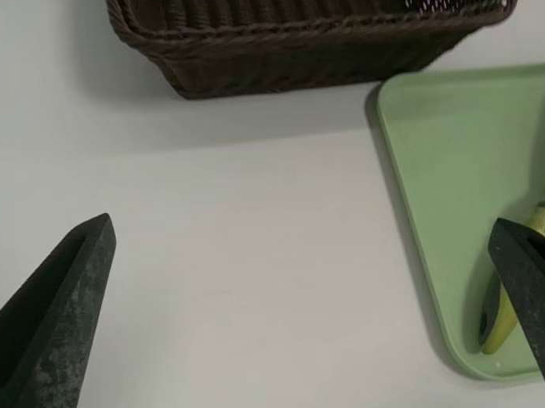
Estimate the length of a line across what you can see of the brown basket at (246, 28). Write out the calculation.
Actual size ≈ 26.0 cm
Edge pixels: (115, 30), (475, 30)
Size in pixels = 475 − 115 = 360 px
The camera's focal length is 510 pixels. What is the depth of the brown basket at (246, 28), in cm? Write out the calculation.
Depth = focal length × actual size / size in pixels = 510 × 26.0 / 360 = 36.8 cm
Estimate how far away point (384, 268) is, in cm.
37.9
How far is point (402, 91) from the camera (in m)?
0.45
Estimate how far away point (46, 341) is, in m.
0.08
